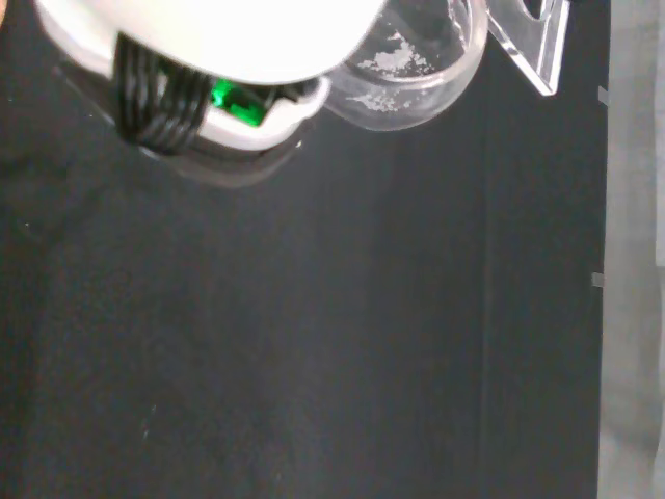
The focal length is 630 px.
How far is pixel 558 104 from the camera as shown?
716mm

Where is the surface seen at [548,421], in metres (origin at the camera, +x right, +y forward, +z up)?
(0.227, 0.684, -0.183)

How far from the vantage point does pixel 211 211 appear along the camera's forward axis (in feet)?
1.170

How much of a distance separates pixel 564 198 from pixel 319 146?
40.6cm

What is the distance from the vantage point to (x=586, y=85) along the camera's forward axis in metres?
0.778

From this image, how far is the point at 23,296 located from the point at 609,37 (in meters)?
0.808

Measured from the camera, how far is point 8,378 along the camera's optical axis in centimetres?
27.6

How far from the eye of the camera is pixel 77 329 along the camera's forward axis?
29.9 centimetres

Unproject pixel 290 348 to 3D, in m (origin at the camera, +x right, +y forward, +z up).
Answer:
(-0.028, 0.401, -0.062)

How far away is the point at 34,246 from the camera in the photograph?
0.934 feet

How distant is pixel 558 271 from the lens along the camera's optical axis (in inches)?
27.95

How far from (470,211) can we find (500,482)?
259 mm

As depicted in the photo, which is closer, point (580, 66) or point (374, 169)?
point (374, 169)

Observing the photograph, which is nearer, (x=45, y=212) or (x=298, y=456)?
(x=45, y=212)

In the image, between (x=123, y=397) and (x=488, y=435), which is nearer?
(x=123, y=397)

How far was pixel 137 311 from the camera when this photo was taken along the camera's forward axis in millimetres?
322

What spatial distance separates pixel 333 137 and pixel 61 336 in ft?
0.723

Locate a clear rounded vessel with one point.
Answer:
(416, 61)
